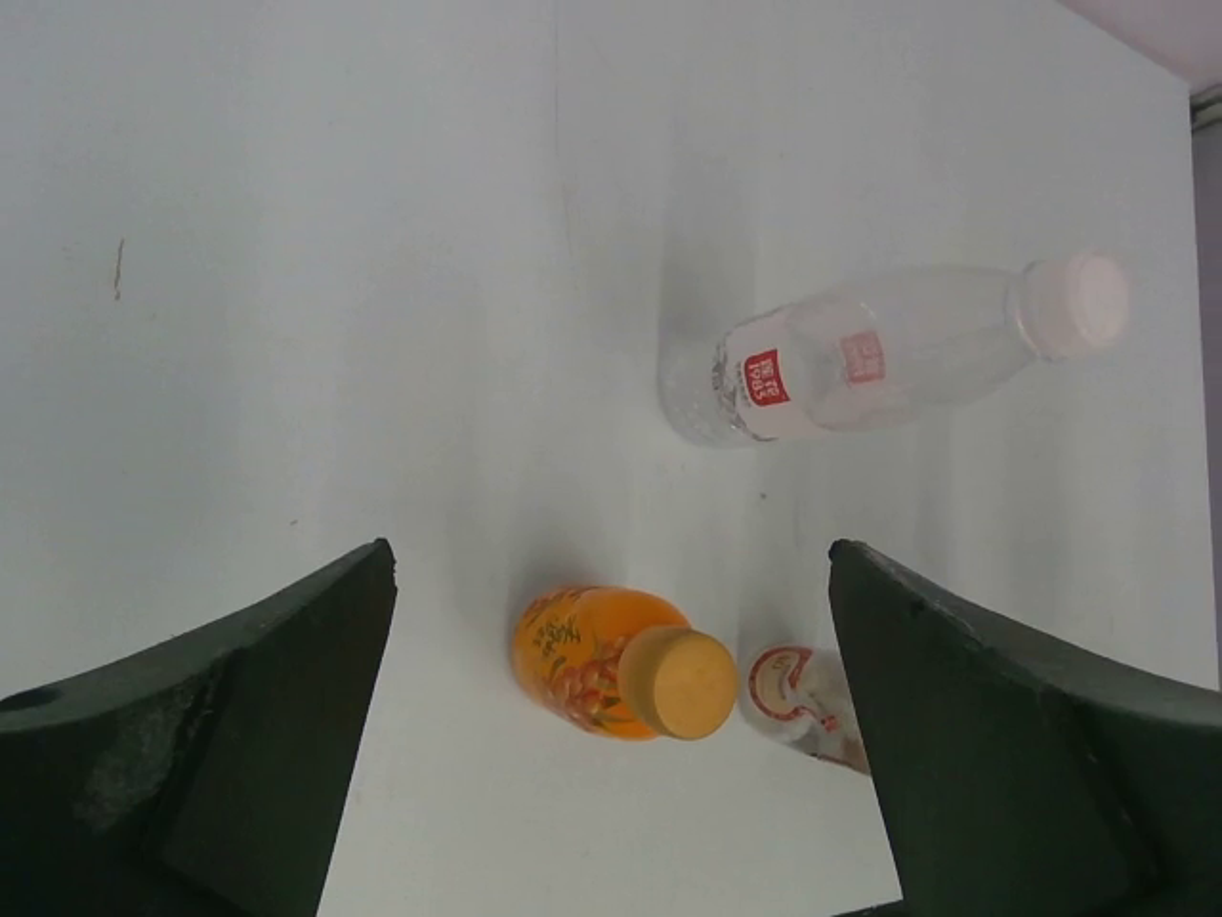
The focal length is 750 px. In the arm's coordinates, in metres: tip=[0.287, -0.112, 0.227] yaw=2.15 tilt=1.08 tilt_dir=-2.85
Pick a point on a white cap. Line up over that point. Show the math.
White cap: at (1075, 306)
Spot straight below the gripper: (392, 556)
Offset right in the picture ~ 0.158 m
Offset up in the picture ~ 0.074 m
Picture right, in the arm's axes = (cos(yaw), sin(yaw)) = (cos(2.15), sin(2.15)) = (-0.547, 0.837)
Picture up, in the arm's axes = (-sin(yaw), cos(yaw)) = (-0.837, -0.547)
Move = offset right * picture right + offset up * picture up = 0.158 * (-0.547, 0.837) + 0.074 * (-0.837, -0.547) = (-0.148, 0.092) m
Goal = tip + move = (0.287, -0.112) + (-0.148, 0.092) = (0.139, -0.020) m
Length of the move = sqrt((-0.148)**2 + 0.092**2) = 0.174 m
Lined up before moving (within 0.02 m)? 0.174 >= 0.02, so no
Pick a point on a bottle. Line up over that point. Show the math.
Bottle: at (863, 354)
Spot straight below the gripper: (392, 556)
Offset right in the picture ~ 0.151 m
Offset up in the picture ~ 0.078 m
Picture right, in the arm's axes = (cos(yaw), sin(yaw)) = (cos(2.15), sin(2.15)) = (-0.547, 0.837)
Picture up, in the arm's axes = (-sin(yaw), cos(yaw)) = (-0.837, -0.547)
Move = offset right * picture right + offset up * picture up = 0.151 * (-0.547, 0.837) + 0.078 * (-0.837, -0.547) = (-0.148, 0.084) m
Goal = tip + move = (0.287, -0.112) + (-0.148, 0.084) = (0.139, -0.028) m
Length of the move = sqrt((-0.148)**2 + 0.084**2) = 0.170 m
Lined up before moving (within 0.02 m)? 0.170 >= 0.02, so no
